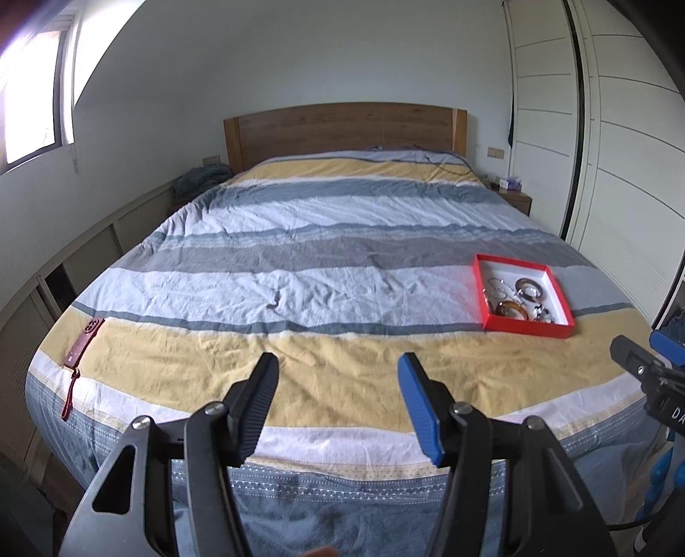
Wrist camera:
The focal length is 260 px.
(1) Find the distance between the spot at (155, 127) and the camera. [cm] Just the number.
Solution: 130
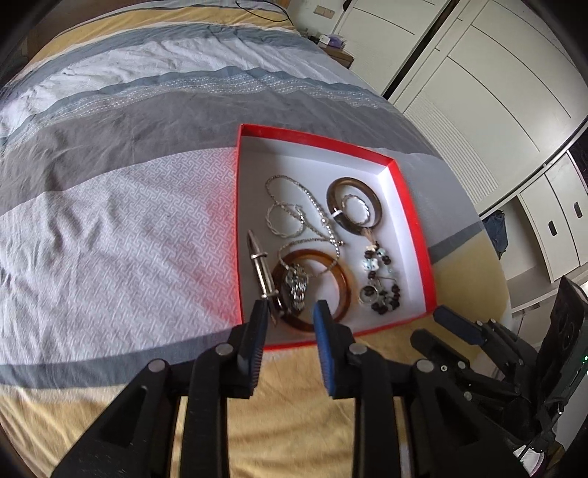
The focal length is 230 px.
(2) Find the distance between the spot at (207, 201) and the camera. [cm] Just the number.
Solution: 20
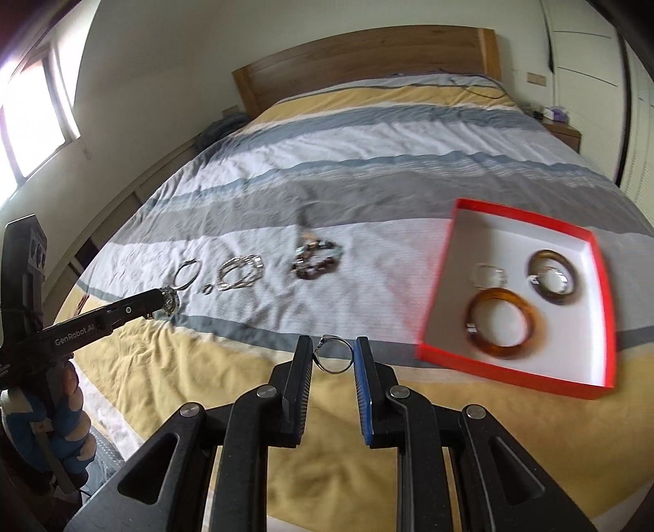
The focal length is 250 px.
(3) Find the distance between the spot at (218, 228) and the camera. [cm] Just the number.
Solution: 47
